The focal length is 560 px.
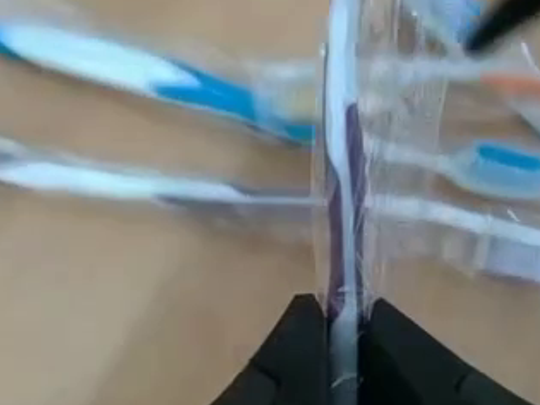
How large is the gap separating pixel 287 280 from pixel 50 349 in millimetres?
68

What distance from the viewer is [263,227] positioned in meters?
0.17

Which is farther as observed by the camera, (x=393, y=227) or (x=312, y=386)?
(x=393, y=227)

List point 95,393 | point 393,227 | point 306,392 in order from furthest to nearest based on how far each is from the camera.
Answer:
1. point 393,227
2. point 95,393
3. point 306,392

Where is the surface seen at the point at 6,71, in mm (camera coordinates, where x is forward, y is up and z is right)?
(175, 40, -81)

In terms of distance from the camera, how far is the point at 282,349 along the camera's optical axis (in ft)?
0.27

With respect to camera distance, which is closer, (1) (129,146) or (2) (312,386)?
(2) (312,386)

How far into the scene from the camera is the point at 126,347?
0.15 metres

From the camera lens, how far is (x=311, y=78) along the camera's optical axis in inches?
7.11

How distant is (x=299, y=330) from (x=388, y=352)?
0.049ft

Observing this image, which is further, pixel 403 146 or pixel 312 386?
pixel 403 146

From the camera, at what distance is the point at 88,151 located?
170 millimetres

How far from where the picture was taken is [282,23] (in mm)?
189

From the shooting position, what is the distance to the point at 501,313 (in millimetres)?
165

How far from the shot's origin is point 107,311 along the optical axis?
0.16 m

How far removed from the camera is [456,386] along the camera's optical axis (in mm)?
68

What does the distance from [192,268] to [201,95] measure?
5.3cm

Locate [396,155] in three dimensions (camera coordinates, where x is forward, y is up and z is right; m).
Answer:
(0.175, 0.015, 0.040)

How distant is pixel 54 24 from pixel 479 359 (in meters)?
0.17

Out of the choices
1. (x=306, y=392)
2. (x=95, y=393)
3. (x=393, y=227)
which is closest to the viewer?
(x=306, y=392)

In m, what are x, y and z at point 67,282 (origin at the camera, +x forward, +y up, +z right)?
(0.157, -0.022, -0.057)

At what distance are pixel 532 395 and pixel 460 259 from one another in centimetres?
4.4

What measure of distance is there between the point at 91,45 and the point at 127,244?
64 millimetres
